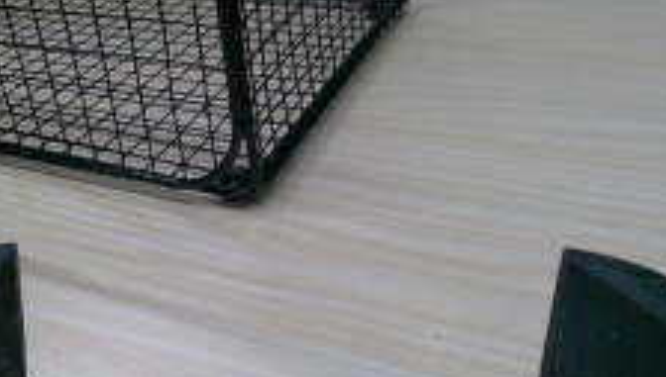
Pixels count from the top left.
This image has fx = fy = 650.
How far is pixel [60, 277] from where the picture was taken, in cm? around 20.5 centimeters
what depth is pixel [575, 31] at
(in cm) around 35.4 centimeters
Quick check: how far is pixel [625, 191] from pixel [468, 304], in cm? around 8.3 centimeters
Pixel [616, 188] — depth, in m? around 0.246 meters
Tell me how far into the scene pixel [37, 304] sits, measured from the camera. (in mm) around 195 millimeters
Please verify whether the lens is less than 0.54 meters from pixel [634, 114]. yep
